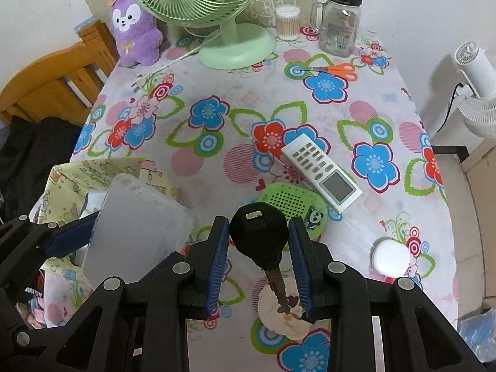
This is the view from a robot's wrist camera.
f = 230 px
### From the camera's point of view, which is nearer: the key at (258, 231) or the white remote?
The key is the nearer one.

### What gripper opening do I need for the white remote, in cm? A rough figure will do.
Probably around 5 centimeters.

